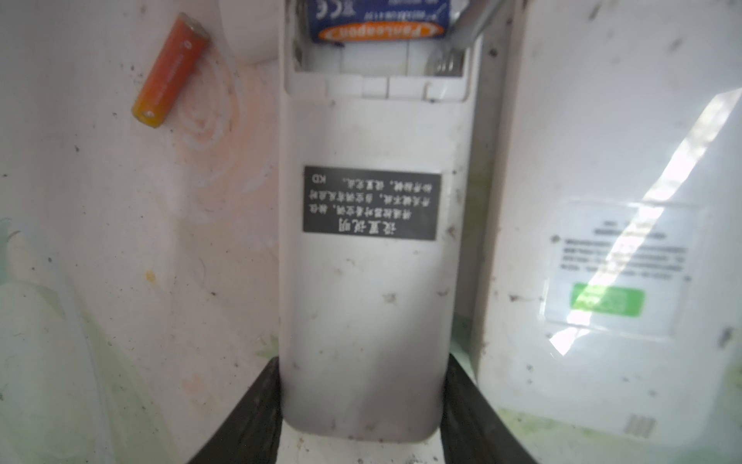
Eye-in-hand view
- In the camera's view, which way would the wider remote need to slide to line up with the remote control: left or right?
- left
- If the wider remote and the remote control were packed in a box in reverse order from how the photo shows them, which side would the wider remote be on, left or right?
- left
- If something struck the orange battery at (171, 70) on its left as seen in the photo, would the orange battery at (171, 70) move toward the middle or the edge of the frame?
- the middle
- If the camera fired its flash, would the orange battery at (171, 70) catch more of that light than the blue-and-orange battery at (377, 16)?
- no
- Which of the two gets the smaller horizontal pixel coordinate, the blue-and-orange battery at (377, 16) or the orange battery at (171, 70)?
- the orange battery
